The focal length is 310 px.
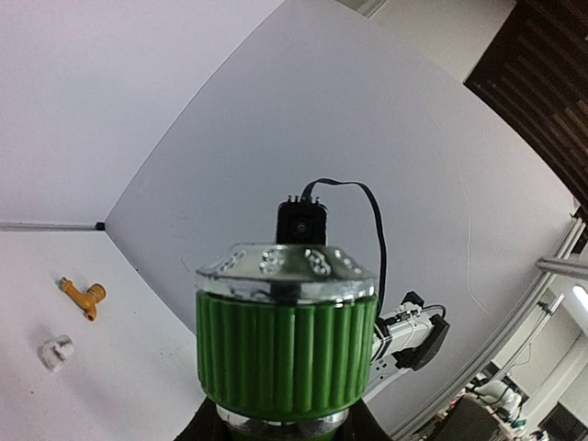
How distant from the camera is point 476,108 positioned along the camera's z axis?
0.672 metres

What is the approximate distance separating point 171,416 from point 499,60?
96.63 inches

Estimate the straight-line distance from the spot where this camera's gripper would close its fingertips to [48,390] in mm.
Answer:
477

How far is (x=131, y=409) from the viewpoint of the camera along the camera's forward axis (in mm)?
419

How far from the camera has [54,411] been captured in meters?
0.306

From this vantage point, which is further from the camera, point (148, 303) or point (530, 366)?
point (530, 366)

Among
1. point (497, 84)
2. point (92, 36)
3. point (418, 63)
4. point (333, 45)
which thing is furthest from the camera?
point (497, 84)

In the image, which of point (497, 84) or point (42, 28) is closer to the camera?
point (42, 28)

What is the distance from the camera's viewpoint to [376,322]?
0.417 metres

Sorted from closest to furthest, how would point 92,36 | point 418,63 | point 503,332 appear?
point 92,36 < point 503,332 < point 418,63

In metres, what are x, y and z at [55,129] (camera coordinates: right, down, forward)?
(-0.481, -0.179, 0.513)

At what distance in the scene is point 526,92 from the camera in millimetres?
1614

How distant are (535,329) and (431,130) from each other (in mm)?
2602

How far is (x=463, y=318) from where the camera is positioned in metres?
0.661

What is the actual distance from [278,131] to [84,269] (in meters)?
0.588

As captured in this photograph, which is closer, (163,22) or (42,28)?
(42,28)

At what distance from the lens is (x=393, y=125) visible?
71.6 centimetres

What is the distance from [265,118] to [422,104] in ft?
1.329

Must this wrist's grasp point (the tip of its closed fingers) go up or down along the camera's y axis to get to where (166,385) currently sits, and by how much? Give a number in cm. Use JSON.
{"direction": "down", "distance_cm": 28.9}

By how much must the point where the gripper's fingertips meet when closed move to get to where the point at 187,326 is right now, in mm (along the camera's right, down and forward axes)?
(-261, 243, 672)

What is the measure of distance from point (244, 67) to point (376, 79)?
35.9 cm

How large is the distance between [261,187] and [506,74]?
2.032 meters

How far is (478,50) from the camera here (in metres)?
1.159

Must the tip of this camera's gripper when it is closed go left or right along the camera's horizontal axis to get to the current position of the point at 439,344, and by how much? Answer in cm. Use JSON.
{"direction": "right", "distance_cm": 25.7}

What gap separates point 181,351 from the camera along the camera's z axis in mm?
661

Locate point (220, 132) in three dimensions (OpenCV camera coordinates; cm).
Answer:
(-17.5, -22.1, 80.8)

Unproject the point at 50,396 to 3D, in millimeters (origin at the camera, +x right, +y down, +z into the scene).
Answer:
(-353, 272, 321)
